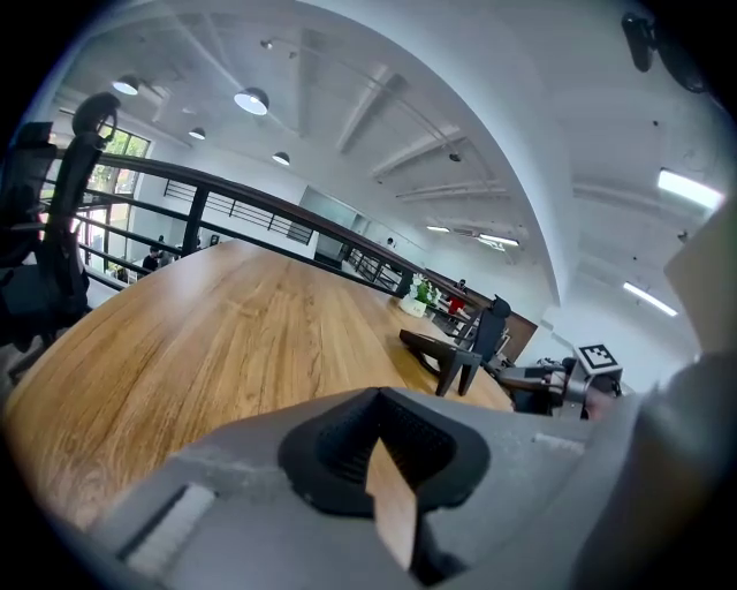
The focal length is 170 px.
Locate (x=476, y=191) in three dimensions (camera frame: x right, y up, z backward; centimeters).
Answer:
(229.5, 231.1, -313.7)

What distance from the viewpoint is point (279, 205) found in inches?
29.37

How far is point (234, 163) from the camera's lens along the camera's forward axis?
3.73m

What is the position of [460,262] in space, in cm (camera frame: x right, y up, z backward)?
(299.6, 118.8, -545.3)

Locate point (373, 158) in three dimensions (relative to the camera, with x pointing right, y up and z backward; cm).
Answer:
(7.3, 404.8, -429.0)

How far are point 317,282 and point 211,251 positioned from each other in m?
0.38

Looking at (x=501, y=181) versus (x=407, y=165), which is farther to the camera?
(x=407, y=165)

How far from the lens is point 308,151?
13.814ft

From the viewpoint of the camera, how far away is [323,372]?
0.868 ft

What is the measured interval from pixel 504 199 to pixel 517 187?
2.46m

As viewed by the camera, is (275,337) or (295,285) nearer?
(275,337)

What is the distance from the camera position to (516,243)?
3.45m

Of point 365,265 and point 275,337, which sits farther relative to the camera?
point 365,265

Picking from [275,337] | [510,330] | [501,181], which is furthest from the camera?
[510,330]

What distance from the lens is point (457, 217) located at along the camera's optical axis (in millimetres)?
4839

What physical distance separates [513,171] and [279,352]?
2.02m

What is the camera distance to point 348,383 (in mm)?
270

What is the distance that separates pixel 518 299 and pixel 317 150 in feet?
24.09

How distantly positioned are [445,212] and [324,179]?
4.04 meters

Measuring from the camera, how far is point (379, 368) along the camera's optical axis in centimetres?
34.7

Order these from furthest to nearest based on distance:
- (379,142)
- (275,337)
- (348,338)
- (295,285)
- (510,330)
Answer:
1. (510,330)
2. (379,142)
3. (295,285)
4. (348,338)
5. (275,337)

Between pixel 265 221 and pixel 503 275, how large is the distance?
7778 mm

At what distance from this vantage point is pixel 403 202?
19.108 ft
